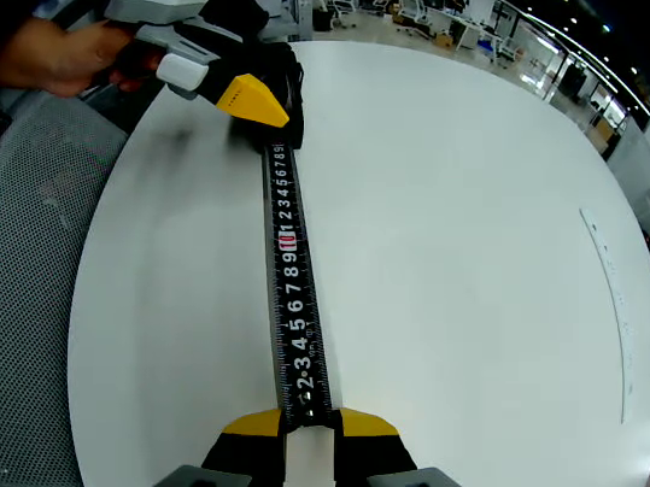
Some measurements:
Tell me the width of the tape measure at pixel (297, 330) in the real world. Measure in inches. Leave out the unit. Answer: 0.9
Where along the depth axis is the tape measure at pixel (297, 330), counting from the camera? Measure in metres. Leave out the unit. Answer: 0.119
